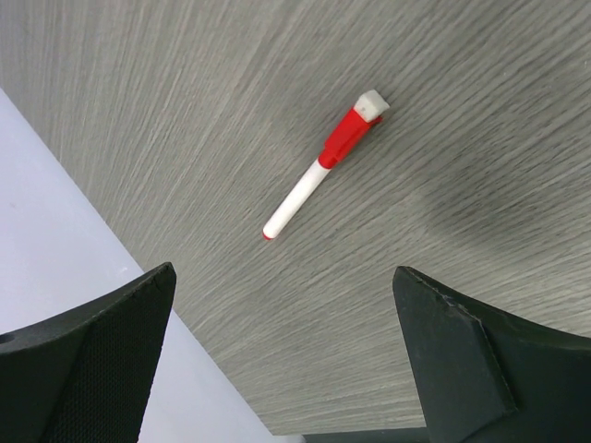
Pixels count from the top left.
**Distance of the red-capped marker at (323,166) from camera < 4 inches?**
no

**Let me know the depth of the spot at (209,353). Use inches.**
14.6 inches

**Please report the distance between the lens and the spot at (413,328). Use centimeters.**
12.6 centimeters

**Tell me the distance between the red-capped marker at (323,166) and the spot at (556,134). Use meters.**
0.091 meters

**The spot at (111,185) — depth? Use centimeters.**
33.3 centimeters

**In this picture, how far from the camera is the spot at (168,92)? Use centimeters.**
23.0 centimeters

